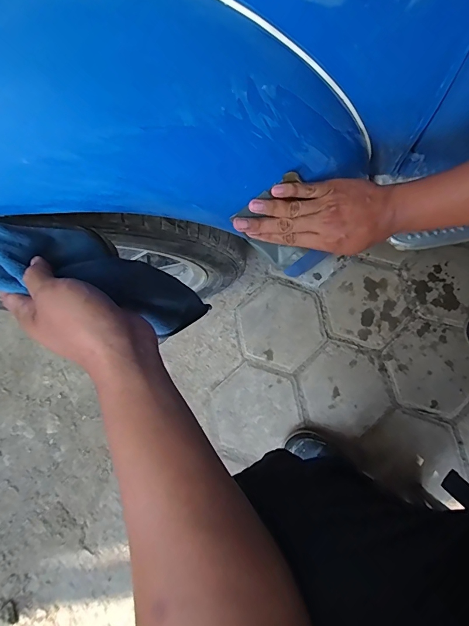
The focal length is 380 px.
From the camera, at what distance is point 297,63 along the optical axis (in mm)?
407

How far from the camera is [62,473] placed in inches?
37.51

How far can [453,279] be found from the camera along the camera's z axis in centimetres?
83.9

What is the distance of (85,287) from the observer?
32.7 centimetres

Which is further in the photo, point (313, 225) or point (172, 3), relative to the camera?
point (313, 225)

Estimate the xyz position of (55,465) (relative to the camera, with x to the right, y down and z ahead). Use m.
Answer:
(-0.420, 0.357, 0.958)

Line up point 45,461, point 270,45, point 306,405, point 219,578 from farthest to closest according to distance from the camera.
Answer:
point 45,461 → point 306,405 → point 270,45 → point 219,578

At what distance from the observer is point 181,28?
1.082 feet

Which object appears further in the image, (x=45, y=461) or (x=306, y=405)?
(x=45, y=461)

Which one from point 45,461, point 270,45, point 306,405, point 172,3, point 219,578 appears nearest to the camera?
point 219,578

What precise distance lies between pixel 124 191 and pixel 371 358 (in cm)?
66.9

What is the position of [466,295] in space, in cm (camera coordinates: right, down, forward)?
(53.6, -4.2, 82.7)

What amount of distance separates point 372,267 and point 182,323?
1.813 ft

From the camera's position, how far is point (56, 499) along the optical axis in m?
0.940

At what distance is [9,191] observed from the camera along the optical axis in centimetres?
35.7

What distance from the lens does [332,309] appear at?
0.877 m

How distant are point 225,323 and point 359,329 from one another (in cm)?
31.6

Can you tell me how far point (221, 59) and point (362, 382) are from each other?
2.303 feet

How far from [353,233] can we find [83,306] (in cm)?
33.3

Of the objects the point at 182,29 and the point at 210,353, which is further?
the point at 210,353

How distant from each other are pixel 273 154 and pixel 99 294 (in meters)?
0.247

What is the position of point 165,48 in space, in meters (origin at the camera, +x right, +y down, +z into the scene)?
(-0.063, -0.242, 0.330)

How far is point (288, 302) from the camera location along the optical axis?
0.889 m
